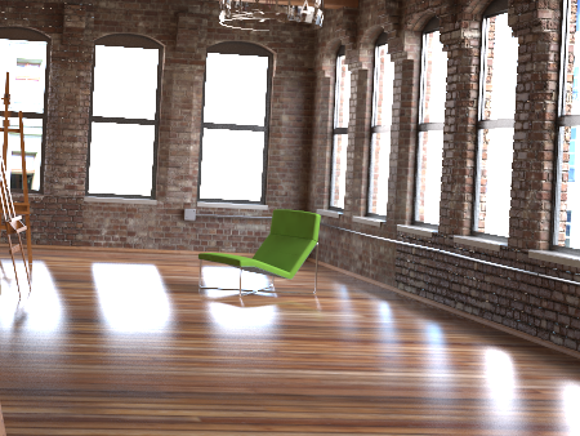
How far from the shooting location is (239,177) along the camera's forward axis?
15.3 meters

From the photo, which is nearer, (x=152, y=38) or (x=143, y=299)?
(x=143, y=299)

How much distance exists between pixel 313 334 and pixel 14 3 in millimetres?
7570

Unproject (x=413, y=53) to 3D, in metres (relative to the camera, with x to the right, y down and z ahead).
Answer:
(1.26, -1.70, 11.94)

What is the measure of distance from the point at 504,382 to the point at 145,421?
264 cm

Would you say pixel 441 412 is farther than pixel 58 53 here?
No

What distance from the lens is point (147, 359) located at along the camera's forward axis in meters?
7.10

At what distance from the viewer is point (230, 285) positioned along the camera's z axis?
1153cm

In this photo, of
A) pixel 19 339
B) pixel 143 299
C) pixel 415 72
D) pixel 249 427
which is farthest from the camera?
pixel 415 72

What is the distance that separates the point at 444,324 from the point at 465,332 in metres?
0.40

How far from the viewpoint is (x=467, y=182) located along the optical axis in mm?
10579

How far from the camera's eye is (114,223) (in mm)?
14722

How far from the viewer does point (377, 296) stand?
11.5 m

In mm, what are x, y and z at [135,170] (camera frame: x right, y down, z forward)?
(-2025, -616, 14913)

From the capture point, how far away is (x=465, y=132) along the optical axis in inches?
417

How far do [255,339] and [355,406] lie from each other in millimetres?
2110

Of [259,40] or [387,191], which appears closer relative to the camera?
[387,191]

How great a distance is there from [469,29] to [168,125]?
542 centimetres

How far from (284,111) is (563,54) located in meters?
6.50

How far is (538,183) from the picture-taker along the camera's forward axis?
9.19 meters

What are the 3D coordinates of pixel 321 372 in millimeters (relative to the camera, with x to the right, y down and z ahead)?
(185, 935, 7092)

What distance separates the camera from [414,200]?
39.4 feet

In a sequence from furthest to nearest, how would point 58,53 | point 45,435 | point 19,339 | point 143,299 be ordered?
1. point 58,53
2. point 143,299
3. point 19,339
4. point 45,435
